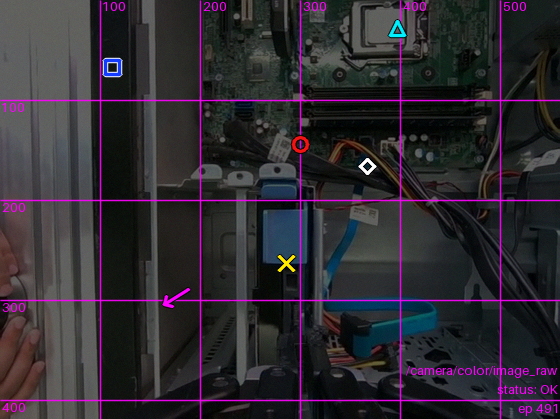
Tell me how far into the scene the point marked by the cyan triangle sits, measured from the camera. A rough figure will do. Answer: 11 inches.
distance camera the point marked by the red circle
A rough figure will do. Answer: 12 inches.
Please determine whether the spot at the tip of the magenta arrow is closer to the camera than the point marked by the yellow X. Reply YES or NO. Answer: NO.
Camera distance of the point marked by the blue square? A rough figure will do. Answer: 6 inches.
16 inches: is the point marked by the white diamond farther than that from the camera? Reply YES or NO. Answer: NO.
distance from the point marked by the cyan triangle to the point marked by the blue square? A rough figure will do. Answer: 9 inches.
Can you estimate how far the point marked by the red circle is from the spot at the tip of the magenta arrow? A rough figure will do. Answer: 7 inches.
